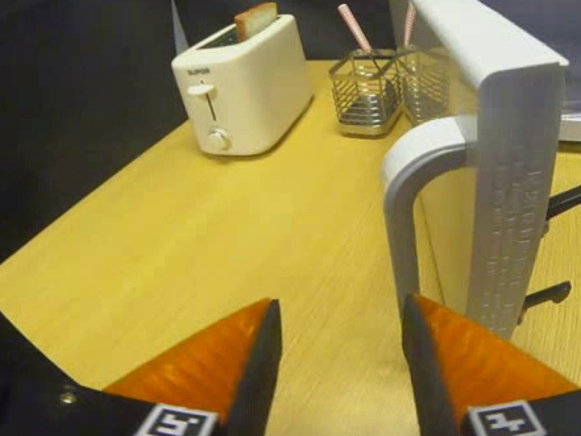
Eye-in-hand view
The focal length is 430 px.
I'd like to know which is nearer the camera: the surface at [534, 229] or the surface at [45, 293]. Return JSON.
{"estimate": "surface at [534, 229]"}
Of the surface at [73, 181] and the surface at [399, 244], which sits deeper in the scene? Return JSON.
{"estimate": "surface at [73, 181]"}
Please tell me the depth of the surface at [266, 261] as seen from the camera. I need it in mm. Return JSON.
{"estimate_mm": 408}
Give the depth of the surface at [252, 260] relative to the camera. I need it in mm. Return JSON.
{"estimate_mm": 416}
